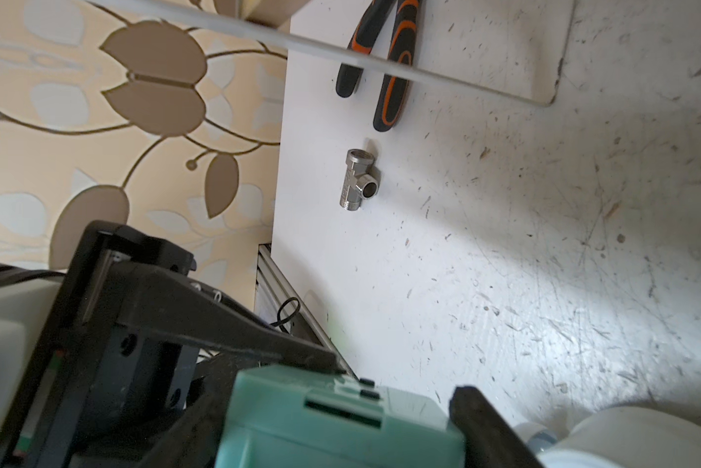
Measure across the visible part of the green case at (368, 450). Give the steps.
True size ≈ 5.4 cm
Edge pixels: (220, 444), (463, 455)
Size in the image = √((463 - 220)² + (455 - 444)²) = 243 px
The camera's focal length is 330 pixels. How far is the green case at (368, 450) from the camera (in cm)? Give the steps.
Depth = focal length · true size / size in the image = 330 · 5.4 / 243 = 7.3 cm
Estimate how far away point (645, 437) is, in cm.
12.2
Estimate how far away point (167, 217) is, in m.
0.563
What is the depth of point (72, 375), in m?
0.109
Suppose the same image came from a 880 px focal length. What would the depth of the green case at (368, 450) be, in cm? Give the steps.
Depth = focal length · true size / size in the image = 880 · 5.4 / 243 = 19.6 cm
